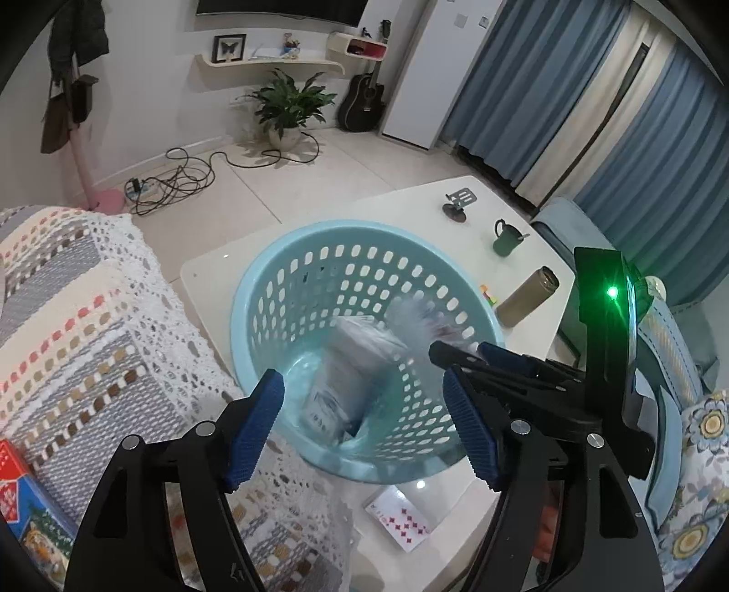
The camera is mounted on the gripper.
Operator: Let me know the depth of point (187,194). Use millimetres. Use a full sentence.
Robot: Measured from the camera, point (187,194) is 1135mm away.
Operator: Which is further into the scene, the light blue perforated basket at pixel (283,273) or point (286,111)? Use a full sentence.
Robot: Seen from the camera, of the light blue perforated basket at pixel (283,273) and point (286,111) the further one is point (286,111).
